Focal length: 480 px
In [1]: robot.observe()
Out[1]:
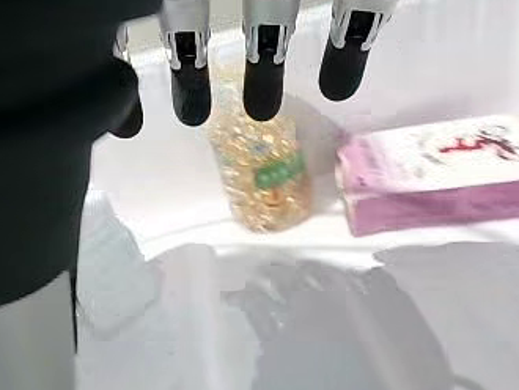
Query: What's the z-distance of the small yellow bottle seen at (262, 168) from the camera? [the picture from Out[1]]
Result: Around 27.2 centimetres.
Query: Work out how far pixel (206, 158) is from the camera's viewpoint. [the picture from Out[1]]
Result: Around 30.0 centimetres.
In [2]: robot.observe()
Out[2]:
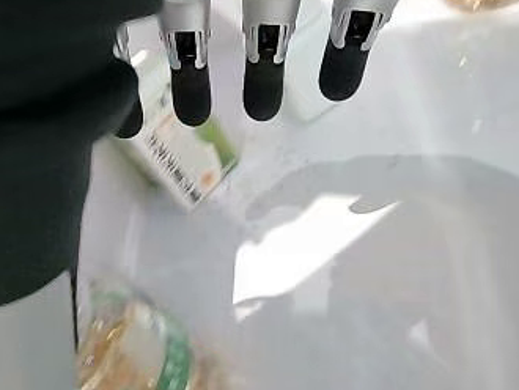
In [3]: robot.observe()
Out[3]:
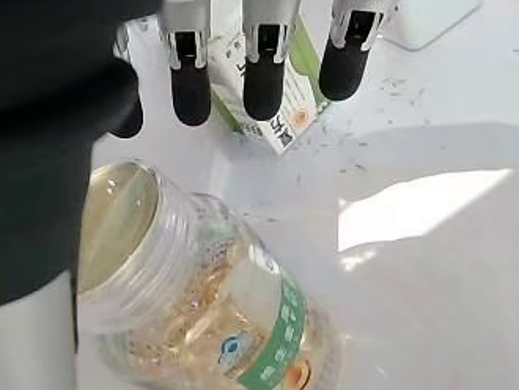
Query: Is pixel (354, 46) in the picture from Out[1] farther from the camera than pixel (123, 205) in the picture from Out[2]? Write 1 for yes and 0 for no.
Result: 0
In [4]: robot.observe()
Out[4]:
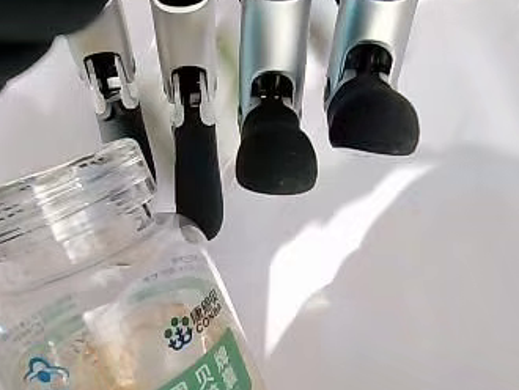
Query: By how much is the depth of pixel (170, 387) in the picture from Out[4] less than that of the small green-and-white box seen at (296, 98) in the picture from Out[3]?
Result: 13.5 centimetres.
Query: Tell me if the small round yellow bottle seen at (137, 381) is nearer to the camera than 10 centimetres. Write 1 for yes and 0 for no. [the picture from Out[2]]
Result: 0
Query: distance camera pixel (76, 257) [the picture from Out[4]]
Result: Around 8.0 centimetres.
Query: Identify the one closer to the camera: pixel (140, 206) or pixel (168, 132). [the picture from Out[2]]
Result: Pixel (168, 132).
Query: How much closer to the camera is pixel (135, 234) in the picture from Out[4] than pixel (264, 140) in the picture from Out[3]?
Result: 13.6 centimetres.
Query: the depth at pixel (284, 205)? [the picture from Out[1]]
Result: Around 27.2 centimetres.
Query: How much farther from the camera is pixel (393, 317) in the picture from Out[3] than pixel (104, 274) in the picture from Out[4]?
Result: 7.6 centimetres.
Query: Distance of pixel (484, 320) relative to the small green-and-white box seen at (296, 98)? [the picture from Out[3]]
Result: Around 11.8 centimetres.
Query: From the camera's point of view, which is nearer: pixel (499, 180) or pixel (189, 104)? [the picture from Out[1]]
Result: Pixel (189, 104).
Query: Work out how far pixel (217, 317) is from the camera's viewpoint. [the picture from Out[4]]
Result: Around 9.0 centimetres.
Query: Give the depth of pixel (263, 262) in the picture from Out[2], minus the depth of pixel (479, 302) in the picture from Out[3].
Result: 6.4 centimetres.
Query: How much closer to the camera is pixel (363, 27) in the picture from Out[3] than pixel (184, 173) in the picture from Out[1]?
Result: 16.7 centimetres.
